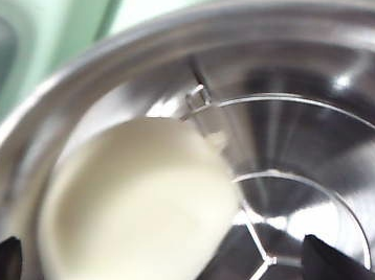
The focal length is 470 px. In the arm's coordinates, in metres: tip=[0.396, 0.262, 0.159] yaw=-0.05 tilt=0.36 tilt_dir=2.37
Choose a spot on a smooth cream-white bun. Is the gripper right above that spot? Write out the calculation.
Smooth cream-white bun: pixel (132, 225)
Where the gripper would land: (169, 246)
Gap right in the image ~ -0.008 m
Gap up in the image ~ 0.007 m
Image right, in the arm's axes = (cos(yaw), sin(yaw)) = (cos(-0.05), sin(-0.05)) = (0.999, -0.050)
Image up, in the arm's axes = (-sin(yaw), cos(yaw)) = (0.050, 0.999)
Move = gap right * image right + gap up * image up = -0.008 * (0.999, -0.050) + 0.007 * (0.050, 0.999) = (-0.008, 0.007) m
Target = tip + move = (0.396, 0.262) + (-0.008, 0.007) = (0.388, 0.269) m
Distance to move = sqrt((-0.008)**2 + 0.007**2) = 0.011 m
Lined up (within 0.02 m)? 0.011 < 0.02, so yes
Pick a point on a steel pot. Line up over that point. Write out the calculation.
Steel pot: pixel (341, 20)
Where the gripper would land: (169, 246)
Gap right in the image ~ 0.041 m
Gap up in the image ~ 0.060 m
Image right, in the arm's axes = (cos(yaw), sin(yaw)) = (cos(-0.05), sin(-0.05)) = (0.999, -0.050)
Image up, in the arm's axes = (-sin(yaw), cos(yaw)) = (0.050, 0.999)
Move = gap right * image right + gap up * image up = 0.041 * (0.999, -0.050) + 0.060 * (0.050, 0.999) = (0.044, 0.058) m
Target = tip + move = (0.396, 0.262) + (0.044, 0.058) = (0.440, 0.320) m
Distance to move = sqrt(0.044**2 + 0.058**2) = 0.073 m
Lined up before moving (within 0.02 m)? 0.073 >= 0.02, so no
